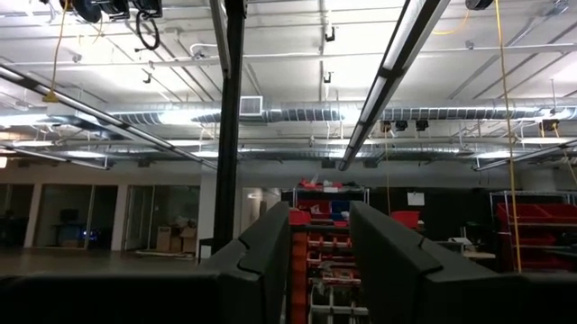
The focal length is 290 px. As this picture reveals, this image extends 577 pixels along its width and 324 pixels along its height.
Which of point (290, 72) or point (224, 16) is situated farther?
point (290, 72)

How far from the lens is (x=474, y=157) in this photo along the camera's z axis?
15.869 ft

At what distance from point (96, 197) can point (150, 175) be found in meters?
1.026

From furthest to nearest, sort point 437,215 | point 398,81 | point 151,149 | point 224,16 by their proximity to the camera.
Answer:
1. point 151,149
2. point 437,215
3. point 398,81
4. point 224,16

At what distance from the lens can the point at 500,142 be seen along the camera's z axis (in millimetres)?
4614

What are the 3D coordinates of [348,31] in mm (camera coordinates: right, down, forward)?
(574, -1290, 2833)

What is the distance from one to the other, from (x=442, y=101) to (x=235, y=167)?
3.732 metres

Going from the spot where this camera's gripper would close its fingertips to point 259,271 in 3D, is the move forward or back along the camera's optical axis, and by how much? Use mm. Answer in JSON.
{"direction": "back", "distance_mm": 50}

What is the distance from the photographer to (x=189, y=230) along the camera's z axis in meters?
5.305

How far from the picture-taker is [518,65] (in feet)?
10.771

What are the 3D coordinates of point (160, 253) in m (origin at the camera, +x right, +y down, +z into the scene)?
(-2.313, 1.620, 5.165)

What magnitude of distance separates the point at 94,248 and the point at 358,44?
5.429m

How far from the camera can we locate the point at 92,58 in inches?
129.00

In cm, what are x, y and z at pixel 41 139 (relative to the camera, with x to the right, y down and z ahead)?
(-425.4, -41.4, 490.8)

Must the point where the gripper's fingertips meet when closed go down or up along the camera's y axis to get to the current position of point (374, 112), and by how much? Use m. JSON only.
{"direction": "up", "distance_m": 0.500}

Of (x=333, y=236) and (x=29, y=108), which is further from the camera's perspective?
(x=29, y=108)

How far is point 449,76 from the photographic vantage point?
351.7 centimetres

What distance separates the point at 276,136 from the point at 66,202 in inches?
158.83

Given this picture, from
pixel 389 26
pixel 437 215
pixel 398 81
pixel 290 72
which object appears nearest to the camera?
pixel 398 81

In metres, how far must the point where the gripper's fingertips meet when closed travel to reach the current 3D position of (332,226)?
2.330

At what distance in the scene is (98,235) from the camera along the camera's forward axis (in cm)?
509.8

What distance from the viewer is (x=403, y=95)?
397.6cm

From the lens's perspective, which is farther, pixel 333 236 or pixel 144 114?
pixel 144 114

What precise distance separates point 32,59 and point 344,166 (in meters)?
4.511

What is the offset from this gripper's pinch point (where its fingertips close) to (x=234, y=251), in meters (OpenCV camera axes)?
(-0.023, 0.002, -0.043)

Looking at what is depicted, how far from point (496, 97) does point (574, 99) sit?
860 millimetres

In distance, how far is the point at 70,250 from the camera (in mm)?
4938
